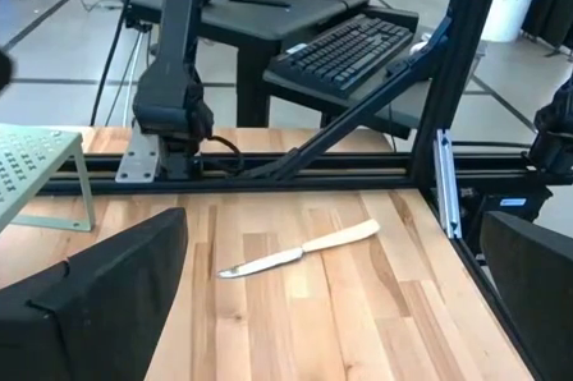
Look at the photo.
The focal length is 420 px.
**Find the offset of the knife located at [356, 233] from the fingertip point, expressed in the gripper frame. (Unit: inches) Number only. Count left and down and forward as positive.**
(-2.5, 8.9, 14.8)

